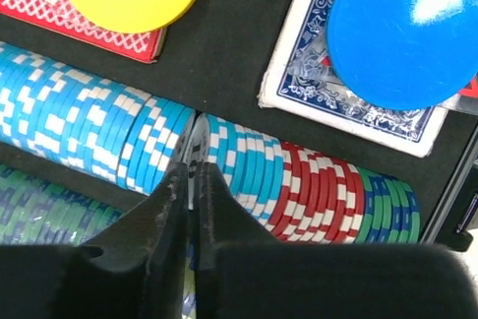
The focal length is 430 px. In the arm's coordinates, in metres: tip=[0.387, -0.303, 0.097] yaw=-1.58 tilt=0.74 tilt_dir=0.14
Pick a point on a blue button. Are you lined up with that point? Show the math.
Blue button: at (410, 29)
Where the gripper would land, going straight down: (195, 171)
Gap right in the image ~ 0.068 m
Gap up in the image ~ 0.049 m
Image right, in the arm's axes = (cos(yaw), sin(yaw)) = (cos(-1.58), sin(-1.58)) = (-0.009, -1.000)
Image up, in the arm's axes = (-sin(yaw), cos(yaw)) = (1.000, -0.009)
Move = gap right * image right + gap up * image up = 0.068 * (-0.009, -1.000) + 0.049 * (1.000, -0.009) = (0.048, -0.068) m
Goal = tip + move = (0.387, -0.303) + (0.048, -0.068) = (0.435, -0.371) m
Distance to move = sqrt(0.048**2 + (-0.068)**2) = 0.083 m
Lined up (within 0.02 m)? 0.083 >= 0.02, so no
